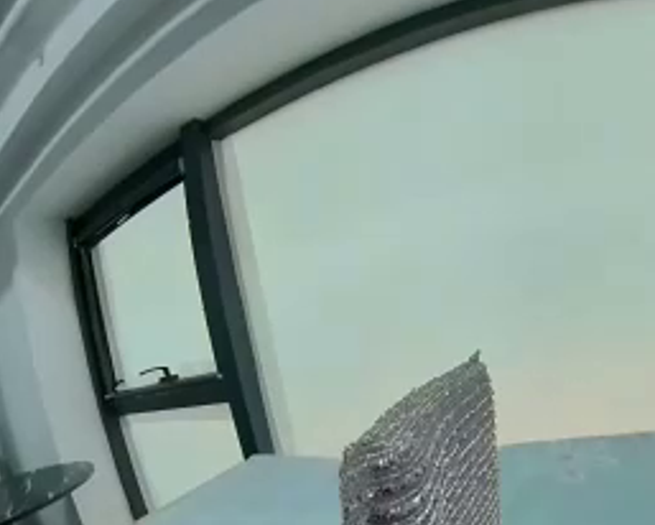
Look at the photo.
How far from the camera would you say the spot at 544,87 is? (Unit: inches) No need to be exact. 34 inches
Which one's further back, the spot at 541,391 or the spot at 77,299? The spot at 77,299
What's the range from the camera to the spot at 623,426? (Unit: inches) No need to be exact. 27 inches
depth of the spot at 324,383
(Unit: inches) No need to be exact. 44 inches
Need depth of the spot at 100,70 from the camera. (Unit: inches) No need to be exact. 48 inches
